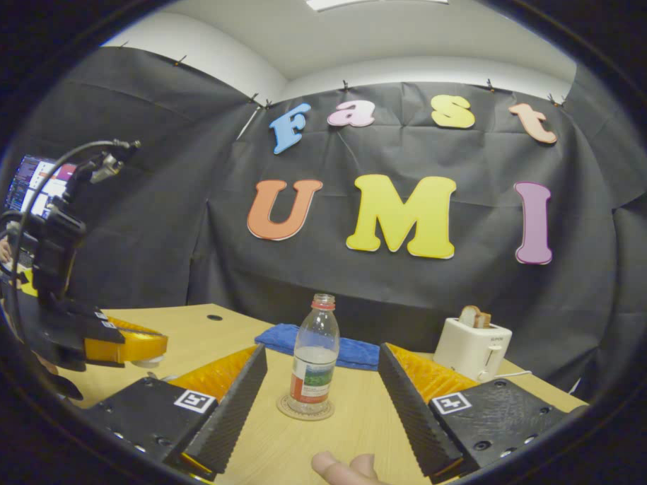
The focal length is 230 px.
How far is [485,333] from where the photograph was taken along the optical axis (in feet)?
1.19

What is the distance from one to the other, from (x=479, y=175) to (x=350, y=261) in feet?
1.96

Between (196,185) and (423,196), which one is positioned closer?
(423,196)

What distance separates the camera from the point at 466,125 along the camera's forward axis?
0.72 meters

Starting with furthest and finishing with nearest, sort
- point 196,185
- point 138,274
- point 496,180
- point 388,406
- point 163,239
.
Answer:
1. point 196,185
2. point 163,239
3. point 138,274
4. point 496,180
5. point 388,406

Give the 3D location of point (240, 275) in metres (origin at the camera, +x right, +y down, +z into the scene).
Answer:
(-0.369, 0.163, 0.946)

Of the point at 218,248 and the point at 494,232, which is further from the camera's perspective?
the point at 218,248

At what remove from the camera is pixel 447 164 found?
2.347ft

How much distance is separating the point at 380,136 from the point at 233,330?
104.3cm

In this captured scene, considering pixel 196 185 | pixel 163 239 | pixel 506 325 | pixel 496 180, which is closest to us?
pixel 506 325

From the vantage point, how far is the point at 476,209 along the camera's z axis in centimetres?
62.0

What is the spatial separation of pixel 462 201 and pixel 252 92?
6.121 ft

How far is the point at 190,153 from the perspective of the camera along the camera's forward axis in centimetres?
107.5

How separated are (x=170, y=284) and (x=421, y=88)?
1.81 meters

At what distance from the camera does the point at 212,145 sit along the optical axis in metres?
1.19

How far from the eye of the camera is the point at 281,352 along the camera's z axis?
0.51 meters

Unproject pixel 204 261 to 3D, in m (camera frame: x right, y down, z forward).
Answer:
(-0.616, 0.111, 1.057)

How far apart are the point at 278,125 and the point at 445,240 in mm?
1219

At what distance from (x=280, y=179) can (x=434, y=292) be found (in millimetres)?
867

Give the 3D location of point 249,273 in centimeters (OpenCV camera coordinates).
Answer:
(-31.5, 14.8, 92.5)

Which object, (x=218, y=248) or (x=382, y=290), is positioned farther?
(x=218, y=248)

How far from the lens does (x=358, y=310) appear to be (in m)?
0.71

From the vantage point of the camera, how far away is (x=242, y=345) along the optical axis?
0.53m
